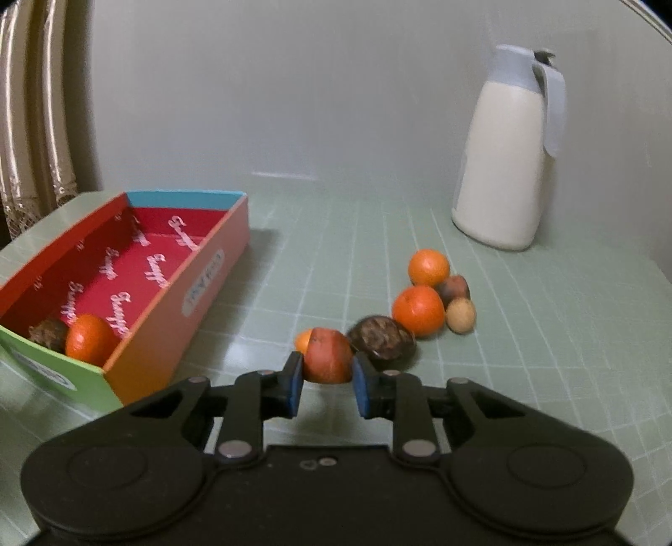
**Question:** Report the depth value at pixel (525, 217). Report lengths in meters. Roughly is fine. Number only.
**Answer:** 0.33

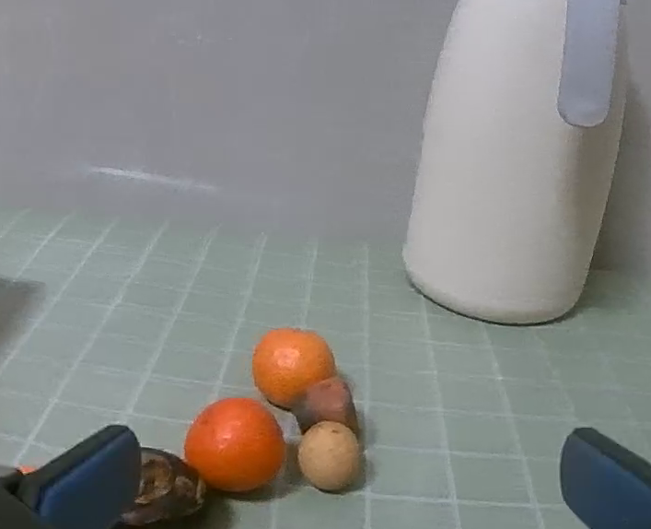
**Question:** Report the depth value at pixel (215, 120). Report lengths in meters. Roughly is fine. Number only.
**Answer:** 0.52

